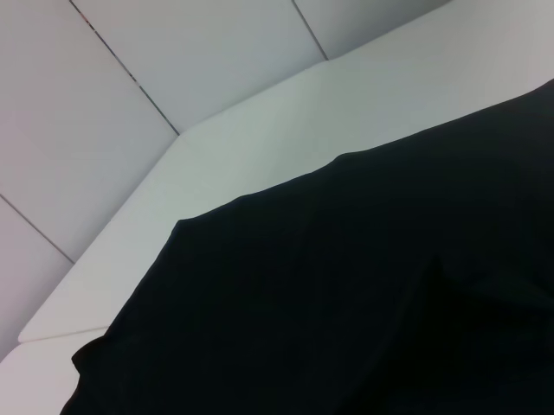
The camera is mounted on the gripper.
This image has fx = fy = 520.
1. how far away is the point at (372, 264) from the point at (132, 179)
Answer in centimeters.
77.0
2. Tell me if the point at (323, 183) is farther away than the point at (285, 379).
yes
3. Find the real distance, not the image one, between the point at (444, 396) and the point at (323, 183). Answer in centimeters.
33.4
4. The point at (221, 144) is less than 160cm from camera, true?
yes
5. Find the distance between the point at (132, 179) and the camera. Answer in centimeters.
110.1
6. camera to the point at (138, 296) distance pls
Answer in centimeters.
66.8
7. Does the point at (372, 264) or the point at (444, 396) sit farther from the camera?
point at (372, 264)
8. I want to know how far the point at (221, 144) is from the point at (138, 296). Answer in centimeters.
38.9
